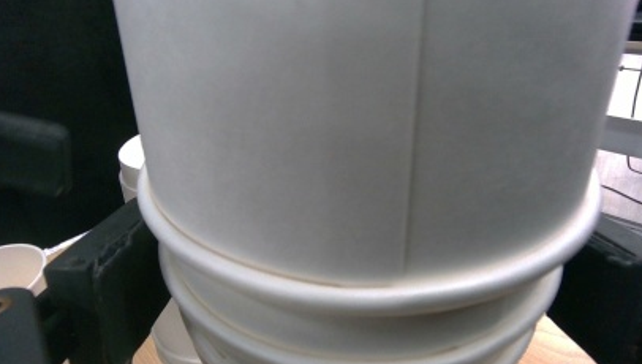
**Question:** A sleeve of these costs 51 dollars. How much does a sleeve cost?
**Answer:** 51 dollars

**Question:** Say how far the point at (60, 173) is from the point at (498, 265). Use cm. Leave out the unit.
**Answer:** 15.1

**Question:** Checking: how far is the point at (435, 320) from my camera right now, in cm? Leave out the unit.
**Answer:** 5.4

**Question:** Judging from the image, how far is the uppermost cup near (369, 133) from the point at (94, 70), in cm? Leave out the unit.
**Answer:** 121.0

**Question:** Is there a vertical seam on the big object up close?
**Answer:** Yes, a vertical seam runs down its side.

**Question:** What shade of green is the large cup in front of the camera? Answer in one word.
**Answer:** White

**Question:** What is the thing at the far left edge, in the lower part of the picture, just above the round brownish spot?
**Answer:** A white cup

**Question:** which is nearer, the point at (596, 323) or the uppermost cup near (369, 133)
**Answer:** uppermost cup near (369, 133)

